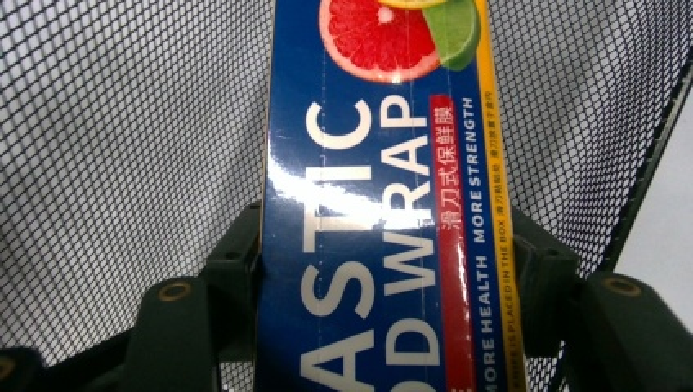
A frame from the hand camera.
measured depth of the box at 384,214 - 8 centimeters.
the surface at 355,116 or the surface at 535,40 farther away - The surface at 535,40.
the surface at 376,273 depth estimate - 7 centimeters.
